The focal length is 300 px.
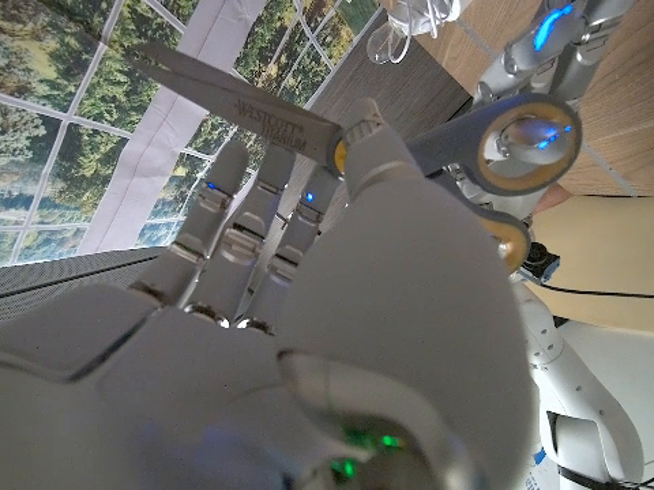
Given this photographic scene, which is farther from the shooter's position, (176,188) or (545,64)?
(176,188)

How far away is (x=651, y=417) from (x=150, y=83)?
79.56 inches

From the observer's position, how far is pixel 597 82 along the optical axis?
1.333 ft

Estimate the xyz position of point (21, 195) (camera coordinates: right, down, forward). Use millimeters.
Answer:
(-479, -72, 433)

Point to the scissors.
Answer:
(245, 112)

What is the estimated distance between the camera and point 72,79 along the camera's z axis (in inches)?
15.80

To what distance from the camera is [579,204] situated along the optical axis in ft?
5.44

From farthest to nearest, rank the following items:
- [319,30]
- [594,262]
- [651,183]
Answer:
[594,262]
[319,30]
[651,183]

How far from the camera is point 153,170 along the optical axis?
641mm

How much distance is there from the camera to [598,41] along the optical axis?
7.13 inches

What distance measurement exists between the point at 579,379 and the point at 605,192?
34.2 centimetres

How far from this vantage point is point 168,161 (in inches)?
25.94

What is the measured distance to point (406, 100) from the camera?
1.96 meters

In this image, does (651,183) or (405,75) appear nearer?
(651,183)

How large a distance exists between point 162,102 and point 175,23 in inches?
4.96

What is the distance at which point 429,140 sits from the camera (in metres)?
0.19

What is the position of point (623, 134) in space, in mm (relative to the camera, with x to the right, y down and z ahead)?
(384, -133, 441)

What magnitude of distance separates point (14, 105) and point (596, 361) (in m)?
2.13
